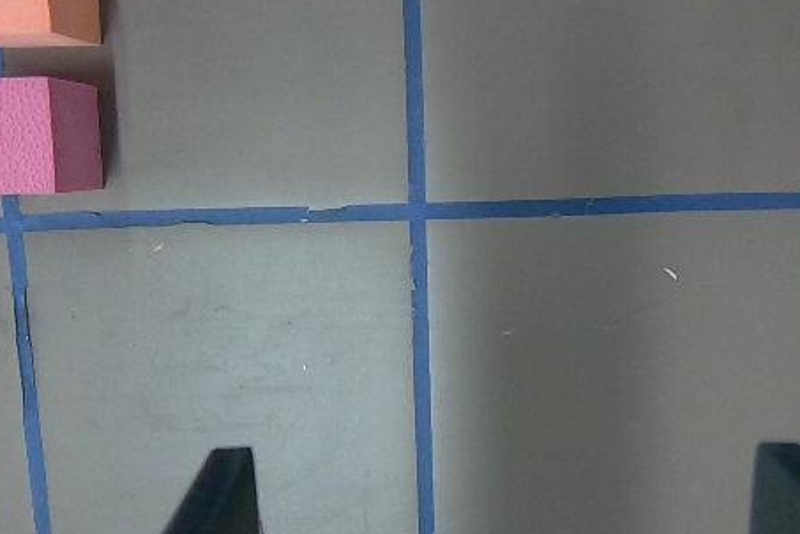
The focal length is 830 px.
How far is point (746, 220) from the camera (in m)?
0.478
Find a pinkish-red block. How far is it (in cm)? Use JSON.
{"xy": [15, 135], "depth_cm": 42.1}
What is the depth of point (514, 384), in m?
0.495
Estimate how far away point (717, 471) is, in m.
0.500
